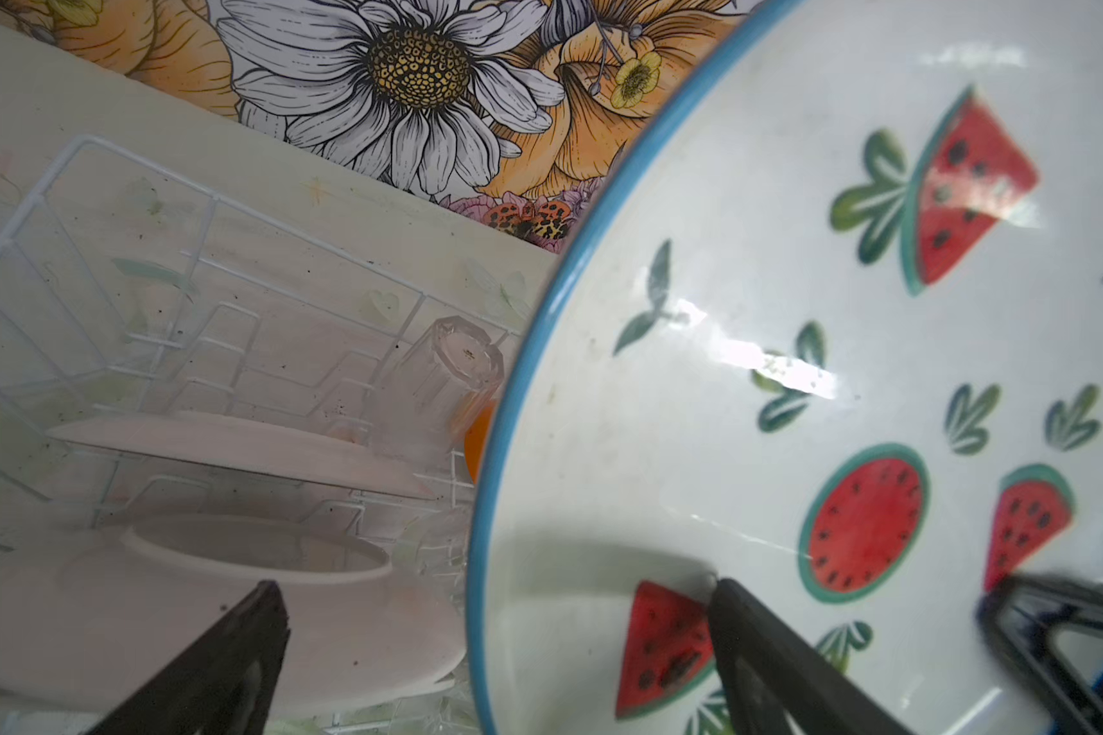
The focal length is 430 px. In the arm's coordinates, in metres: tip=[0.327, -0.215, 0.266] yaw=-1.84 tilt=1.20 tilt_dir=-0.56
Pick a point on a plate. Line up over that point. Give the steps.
Plate: at (817, 401)
Spot straight below the gripper: (496, 612)
Offset right in the image ≈ 0.034 m
Offset up in the image ≈ 0.031 m
Image right, in the arm's axes = (cos(yaw), sin(yaw)) = (cos(-1.84), sin(-1.84)) = (-0.266, -0.964)
Image up, in the arm's axes = (-sin(yaw), cos(yaw)) = (0.964, -0.266)
Move = offset right × image right + offset up × image up = 0.034 × (-0.266, -0.964) + 0.031 × (0.964, -0.266) = (0.021, -0.041) m
Goal = tip + move = (0.327, -0.215) + (0.021, -0.041) = (0.348, -0.256) m
Length of the move = √(0.021² + (-0.041)²) = 0.046 m
Lined up already (within 0.02 m)? 0.046 ≥ 0.02, so no
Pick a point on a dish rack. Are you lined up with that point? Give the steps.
Dish rack: at (140, 297)
Spot straight below the gripper: (496, 612)
Offset right in the image ≈ -0.132 m
Offset up in the image ≈ 0.209 m
Image right, in the arm's axes = (cos(yaw), sin(yaw)) = (cos(-1.84), sin(-1.84)) = (-0.266, -0.964)
Image up, in the arm's axes = (-sin(yaw), cos(yaw)) = (0.964, -0.266)
Move = offset right × image right + offset up × image up = -0.132 × (-0.266, -0.964) + 0.209 × (0.964, -0.266) = (0.237, 0.072) m
Goal = tip + move = (0.327, -0.215) + (0.237, 0.072) = (0.564, -0.143) m
Length of the move = √(0.237² + 0.072²) = 0.248 m
Lined up (within 0.02 m)? 0.248 ≥ 0.02, so no
